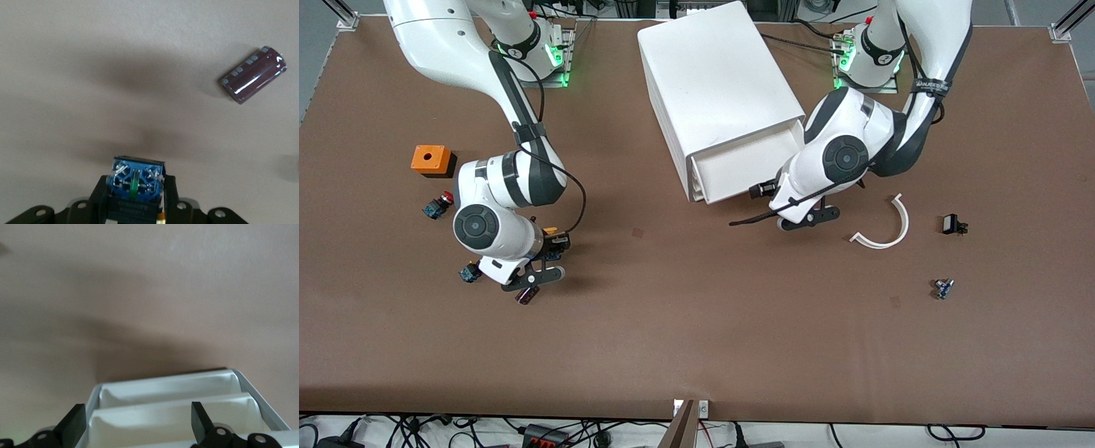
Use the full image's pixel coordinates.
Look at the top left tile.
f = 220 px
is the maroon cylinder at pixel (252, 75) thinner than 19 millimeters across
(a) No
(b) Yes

(a) No

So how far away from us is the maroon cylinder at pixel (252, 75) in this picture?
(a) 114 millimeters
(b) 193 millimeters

(b) 193 millimeters

